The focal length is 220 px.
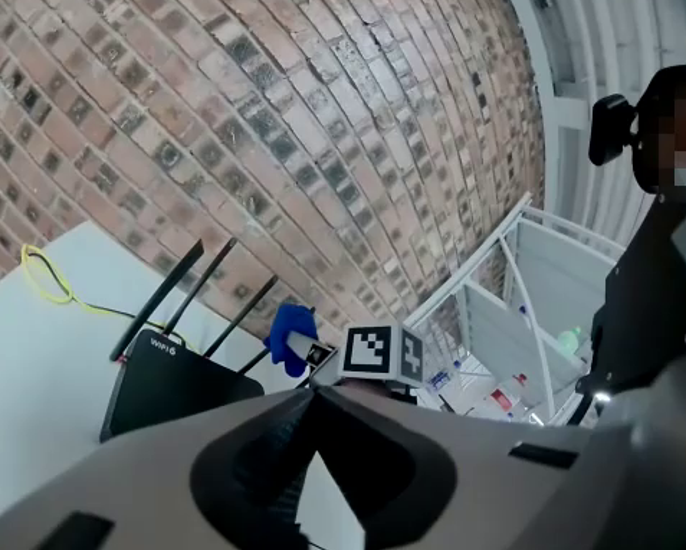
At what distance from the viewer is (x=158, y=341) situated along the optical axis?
0.777ft

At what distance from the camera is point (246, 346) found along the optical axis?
1.695 ft

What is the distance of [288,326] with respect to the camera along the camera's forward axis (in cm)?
33.9

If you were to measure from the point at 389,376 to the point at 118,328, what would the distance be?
0.38 m

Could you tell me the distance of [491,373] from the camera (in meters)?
1.31

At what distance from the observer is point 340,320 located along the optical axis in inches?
28.45

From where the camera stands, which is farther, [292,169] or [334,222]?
[334,222]

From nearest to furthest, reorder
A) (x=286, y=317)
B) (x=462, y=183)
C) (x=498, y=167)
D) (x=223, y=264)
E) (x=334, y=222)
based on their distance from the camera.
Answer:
(x=286, y=317) → (x=223, y=264) → (x=334, y=222) → (x=462, y=183) → (x=498, y=167)

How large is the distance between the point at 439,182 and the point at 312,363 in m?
0.65

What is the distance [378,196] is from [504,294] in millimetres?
1360

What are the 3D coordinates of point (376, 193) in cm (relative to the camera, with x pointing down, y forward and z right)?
(-21.5, 55.9, 9.0)

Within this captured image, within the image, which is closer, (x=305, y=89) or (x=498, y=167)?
(x=305, y=89)

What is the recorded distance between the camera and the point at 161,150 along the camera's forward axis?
0.957 feet

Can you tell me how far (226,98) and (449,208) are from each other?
724 mm

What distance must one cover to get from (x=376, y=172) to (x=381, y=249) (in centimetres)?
23.0

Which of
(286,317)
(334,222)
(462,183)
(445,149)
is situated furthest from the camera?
(462,183)

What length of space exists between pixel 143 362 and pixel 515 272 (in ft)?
3.46

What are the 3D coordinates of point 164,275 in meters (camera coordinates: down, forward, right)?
(0.002, 0.397, -0.403)

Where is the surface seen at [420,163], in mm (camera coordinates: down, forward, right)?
(-318, 578, 229)

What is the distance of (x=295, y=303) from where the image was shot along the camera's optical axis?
605 mm

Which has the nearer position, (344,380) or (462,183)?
(344,380)

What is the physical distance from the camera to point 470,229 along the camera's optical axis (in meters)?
0.84

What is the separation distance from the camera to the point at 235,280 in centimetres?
48.8
